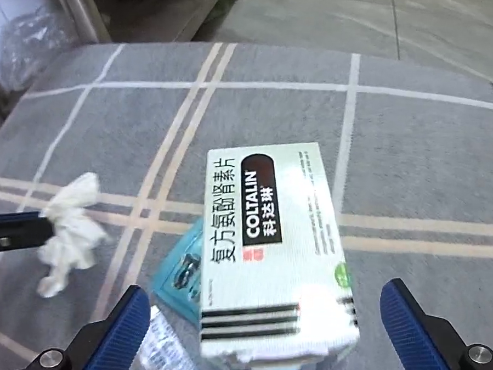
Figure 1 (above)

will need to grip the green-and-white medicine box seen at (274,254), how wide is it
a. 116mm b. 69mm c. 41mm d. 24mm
b
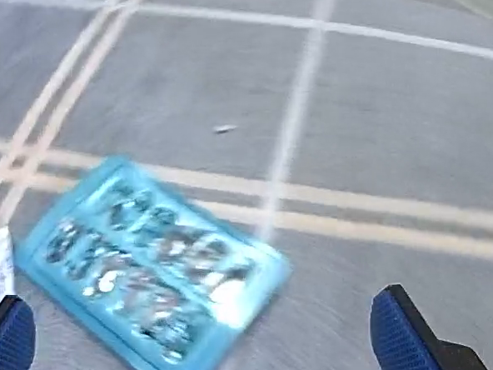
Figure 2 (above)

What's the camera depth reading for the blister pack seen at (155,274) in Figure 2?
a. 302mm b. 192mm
b
